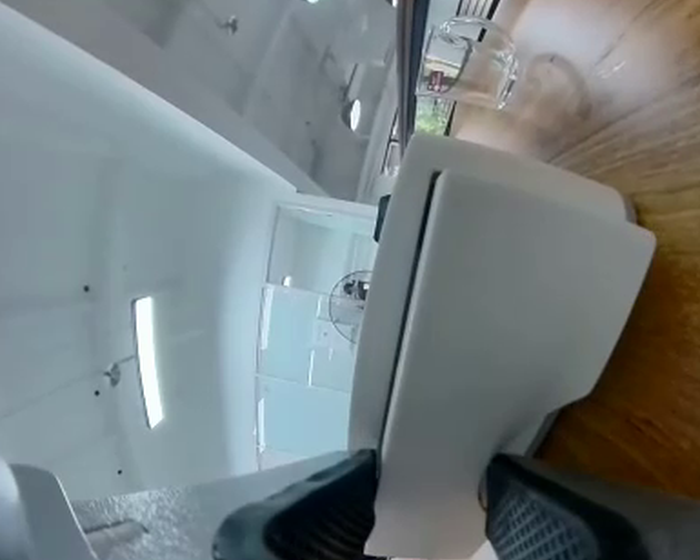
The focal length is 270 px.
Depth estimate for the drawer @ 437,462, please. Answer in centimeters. 8.4 cm
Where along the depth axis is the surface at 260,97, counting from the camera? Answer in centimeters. 361.2 cm
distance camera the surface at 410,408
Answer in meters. 0.082 m
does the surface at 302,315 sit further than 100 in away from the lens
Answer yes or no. yes
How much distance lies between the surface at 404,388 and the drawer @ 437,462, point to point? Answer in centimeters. 3.6 cm
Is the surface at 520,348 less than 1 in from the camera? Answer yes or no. no
